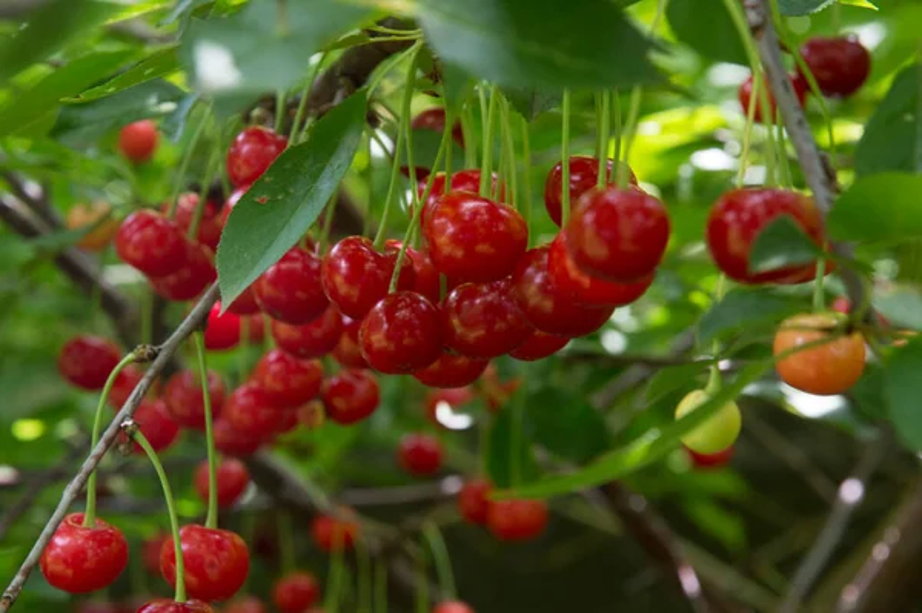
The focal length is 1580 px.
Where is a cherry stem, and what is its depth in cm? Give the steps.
Pixel: (208, 435)
Endpoints: (200, 331), (215, 527)
Size in the image = sqrt((215 - 200)^2 + (527 - 331)^2) = 197 px
Physical size ≈ 4.4 cm
Depth = focal length * physical size / size in the image = 1580 * 4.4 / 197 = 35.3 cm
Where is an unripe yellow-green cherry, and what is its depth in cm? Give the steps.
Pixel: (712, 426)
Endpoints: (683, 400), (730, 444)
Size in the image = sqrt((730 - 683)^2 + (444 - 400)^2) = 64 px
Physical size ≈ 1.4 cm
Depth = focal length * physical size / size in the image = 1580 * 1.4 / 64 = 34.6 cm
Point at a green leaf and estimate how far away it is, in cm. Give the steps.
Pixel: (288, 197)
Endpoints: (222, 297), (364, 92)
Size in the image = sqrt((364 - 222)^2 + (297 - 92)^2) = 249 px
Physical size ≈ 4.9 cm
Depth = focal length * physical size / size in the image = 1580 * 4.9 / 249 = 31.1 cm
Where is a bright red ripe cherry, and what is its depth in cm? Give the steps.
Pixel: (749, 225)
Endpoints: (707, 240), (821, 220)
Size in the image = sqrt((821 - 707)^2 + (240 - 220)^2) = 116 px
Physical size ≈ 2.0 cm
Depth = focal length * physical size / size in the image = 1580 * 2.0 / 116 = 27.2 cm
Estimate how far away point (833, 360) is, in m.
0.296
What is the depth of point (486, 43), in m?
0.239
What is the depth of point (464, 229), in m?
0.305
